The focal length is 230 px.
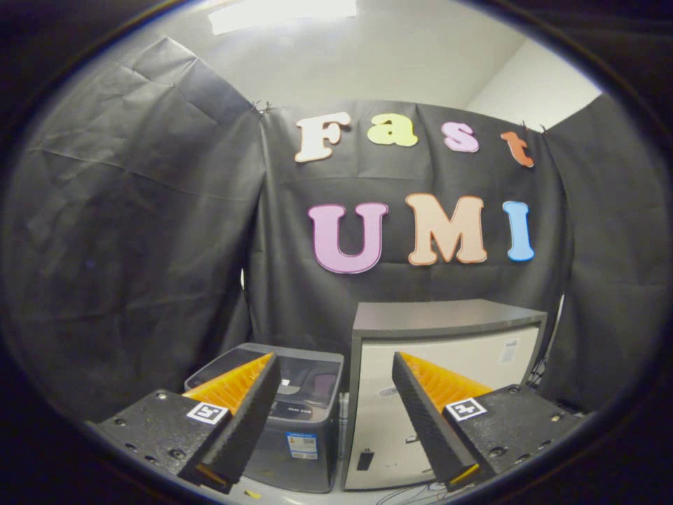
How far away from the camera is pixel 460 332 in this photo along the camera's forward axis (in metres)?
0.294

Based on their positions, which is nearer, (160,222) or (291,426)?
(291,426)

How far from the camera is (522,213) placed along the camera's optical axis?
73.8 cm

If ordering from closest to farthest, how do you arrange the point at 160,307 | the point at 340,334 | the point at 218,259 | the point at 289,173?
the point at 160,307 < the point at 218,259 < the point at 340,334 < the point at 289,173

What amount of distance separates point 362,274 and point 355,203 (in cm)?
30.7

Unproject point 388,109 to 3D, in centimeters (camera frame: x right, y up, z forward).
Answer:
(25.3, 82.6, 91.4)

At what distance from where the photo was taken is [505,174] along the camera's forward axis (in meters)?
0.770

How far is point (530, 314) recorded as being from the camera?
29.5 centimetres

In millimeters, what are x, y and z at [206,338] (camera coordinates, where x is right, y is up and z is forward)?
(-440, -325, 632)

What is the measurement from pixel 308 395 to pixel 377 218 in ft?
2.242

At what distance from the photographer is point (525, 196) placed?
29.29 inches

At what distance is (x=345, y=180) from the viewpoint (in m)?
0.862

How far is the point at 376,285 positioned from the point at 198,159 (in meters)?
0.815

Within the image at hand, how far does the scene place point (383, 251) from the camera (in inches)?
31.92

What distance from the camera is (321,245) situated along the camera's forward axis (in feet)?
2.821

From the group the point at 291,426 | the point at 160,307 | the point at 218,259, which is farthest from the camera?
the point at 218,259

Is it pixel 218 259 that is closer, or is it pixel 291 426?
pixel 291 426

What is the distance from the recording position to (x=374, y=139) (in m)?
0.887

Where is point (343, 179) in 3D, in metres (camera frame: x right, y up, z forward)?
(0.025, 0.332, 0.865)

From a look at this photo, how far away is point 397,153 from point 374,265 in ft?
1.794

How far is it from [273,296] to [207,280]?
0.287 m

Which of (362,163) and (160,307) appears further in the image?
(362,163)

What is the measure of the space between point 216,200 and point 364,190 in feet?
1.787
